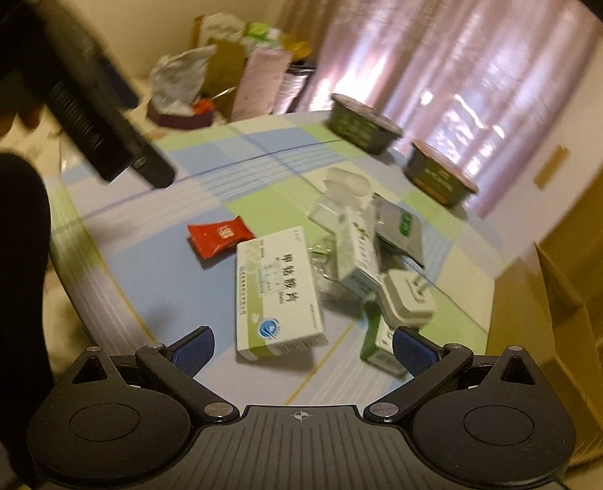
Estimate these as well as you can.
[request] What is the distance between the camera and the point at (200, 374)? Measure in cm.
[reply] 20.7
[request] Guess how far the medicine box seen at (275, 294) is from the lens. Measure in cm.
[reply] 23.7
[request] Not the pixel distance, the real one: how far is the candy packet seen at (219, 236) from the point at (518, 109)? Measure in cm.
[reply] 160.7
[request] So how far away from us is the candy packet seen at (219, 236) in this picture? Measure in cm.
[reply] 28.9
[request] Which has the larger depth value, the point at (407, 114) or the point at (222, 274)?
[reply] point at (407, 114)
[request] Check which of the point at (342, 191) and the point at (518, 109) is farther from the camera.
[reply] point at (518, 109)
